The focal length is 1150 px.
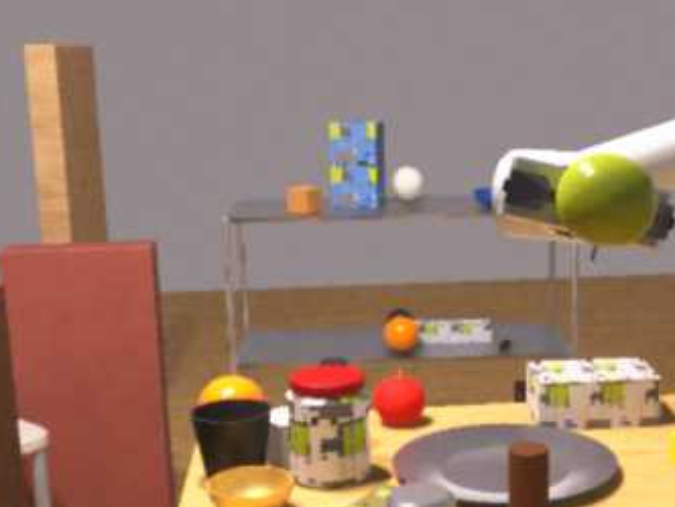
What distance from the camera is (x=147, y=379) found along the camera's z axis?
2.431 m

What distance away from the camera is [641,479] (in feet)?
3.987

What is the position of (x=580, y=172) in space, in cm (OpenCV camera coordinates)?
(15.5, -5.2, 72.1)

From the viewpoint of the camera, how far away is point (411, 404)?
1406mm

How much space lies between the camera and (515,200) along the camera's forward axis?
789mm

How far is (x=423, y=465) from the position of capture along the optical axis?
1264 mm

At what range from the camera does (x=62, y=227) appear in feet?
8.745

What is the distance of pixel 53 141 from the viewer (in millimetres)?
2632

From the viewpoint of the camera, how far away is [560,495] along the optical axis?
1.144 metres

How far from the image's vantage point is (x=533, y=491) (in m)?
1.085
